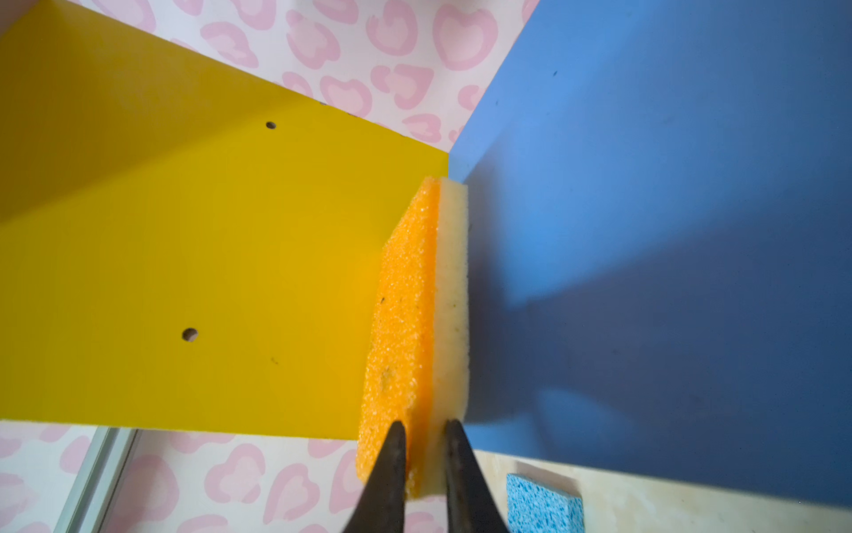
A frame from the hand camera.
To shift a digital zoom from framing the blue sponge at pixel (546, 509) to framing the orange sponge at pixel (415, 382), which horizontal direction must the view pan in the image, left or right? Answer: left
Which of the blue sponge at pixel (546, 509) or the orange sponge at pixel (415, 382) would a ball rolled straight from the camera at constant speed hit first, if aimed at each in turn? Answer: the orange sponge
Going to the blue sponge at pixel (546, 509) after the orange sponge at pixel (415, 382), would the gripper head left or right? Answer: right
